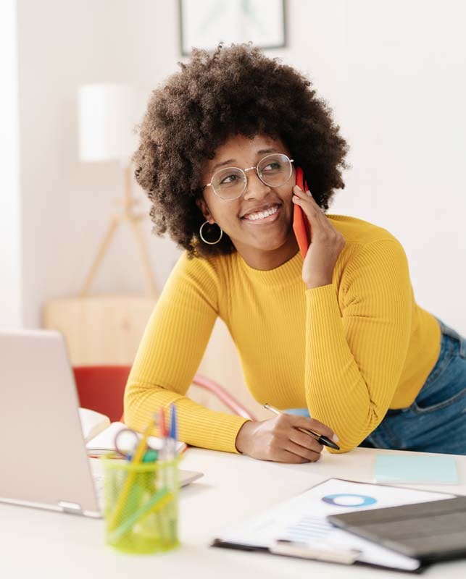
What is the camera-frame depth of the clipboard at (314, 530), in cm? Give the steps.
Opposite edges: (212, 541), (421, 567)
Physical span across the view ≈ 24.8 cm
Span in pixels = √((421 - 212)² + (567 - 541)²) = 211 px
Focal length ≈ 1390 px
Distance from the camera = focal length · physical span / span in pixels = 1390 · 24.8 / 211 = 163.4 cm
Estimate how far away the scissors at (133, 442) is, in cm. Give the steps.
Opposite edges: (115, 435), (156, 460)
Physical span across the view ≈ 6.8 cm
Span in pixels = √((156 - 115)² + (460 - 435)²) = 48 px
Distance from the camera = focal length · physical span / span in pixels = 1390 · 6.8 / 48 = 196.9 cm
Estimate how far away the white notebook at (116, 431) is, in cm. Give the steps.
Opposite edges: (86, 447), (186, 445)
Physical span across the view ≈ 15.1 cm
Span in pixels = √((186 - 86)² + (447 - 445)²) = 100 px
Distance from the camera = focal length · physical span / span in pixels = 1390 · 15.1 / 100 = 209.9 cm
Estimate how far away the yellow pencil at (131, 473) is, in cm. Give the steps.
Opposite edges: (150, 423), (110, 531)
Physical span across the view ≈ 13.1 cm
Span in pixels = √((150 - 110)² + (531 - 423)²) = 115 px
Distance from the camera = focal length · physical span / span in pixels = 1390 · 13.1 / 115 = 158.3 cm
